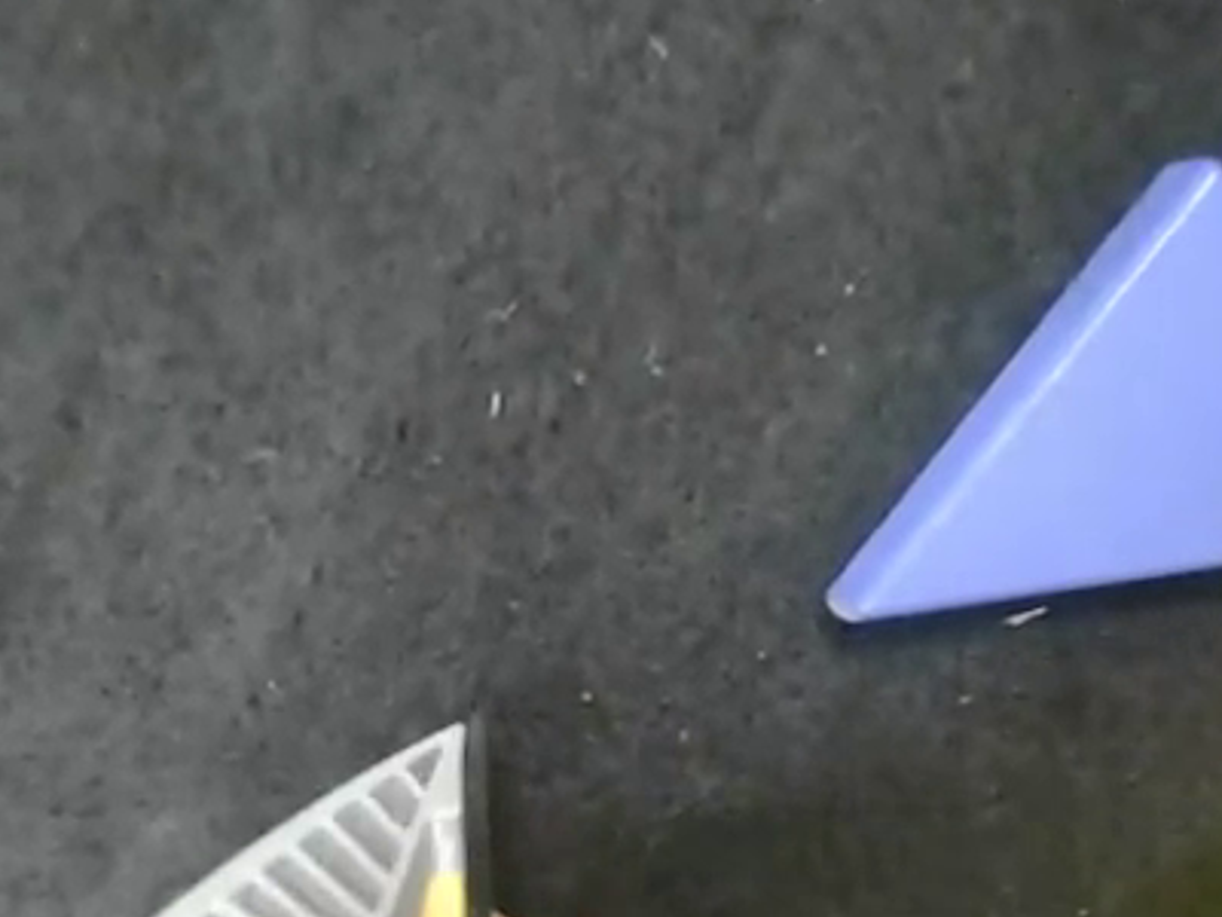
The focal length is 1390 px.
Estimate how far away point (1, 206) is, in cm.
11.2
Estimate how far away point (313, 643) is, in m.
0.120
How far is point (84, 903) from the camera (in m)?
0.124
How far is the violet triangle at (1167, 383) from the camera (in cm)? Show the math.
Real span ≈ 3.0 cm
Opposite edges: (1139, 195), (1196, 570)
Apparent span = sqrt((1196 - 1139)^2 + (570 - 195)^2) = 379 px
Depth = focal length * real span / apparent span = 1390 * 3.0 / 379 = 11.0 cm
